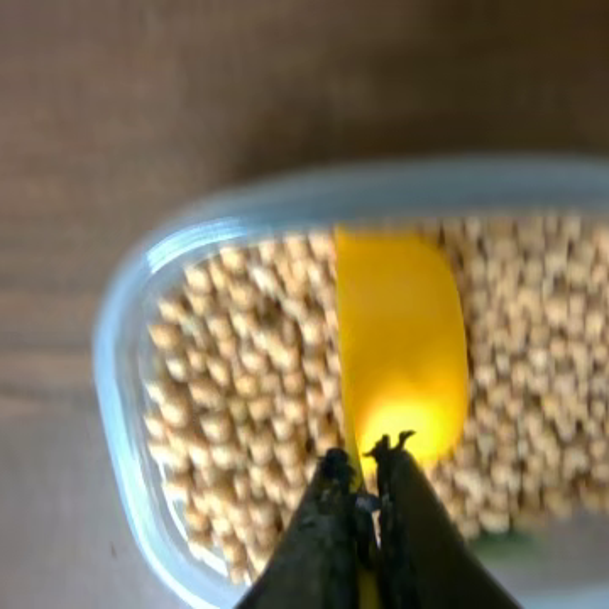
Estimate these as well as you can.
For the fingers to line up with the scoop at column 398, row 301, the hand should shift 1.1 cm to the right.
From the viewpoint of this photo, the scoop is 13.1 cm away.
